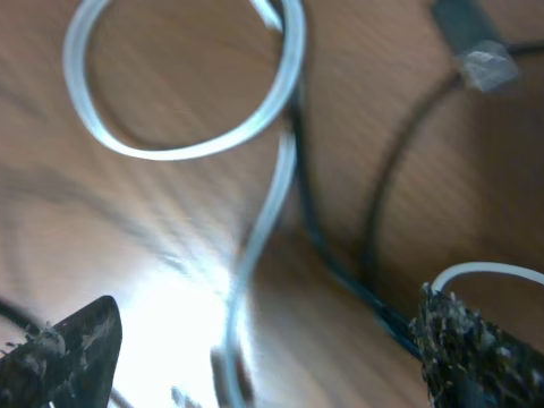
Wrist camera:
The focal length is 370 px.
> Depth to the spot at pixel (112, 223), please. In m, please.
0.154 m.
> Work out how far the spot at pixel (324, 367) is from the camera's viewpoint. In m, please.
0.139 m.
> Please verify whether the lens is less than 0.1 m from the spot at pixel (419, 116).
No.
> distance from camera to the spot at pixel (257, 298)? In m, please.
0.144 m.
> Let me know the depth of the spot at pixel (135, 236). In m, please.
0.152 m.
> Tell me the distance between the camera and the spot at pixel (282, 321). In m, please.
0.142 m.
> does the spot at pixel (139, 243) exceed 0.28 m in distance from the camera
No.
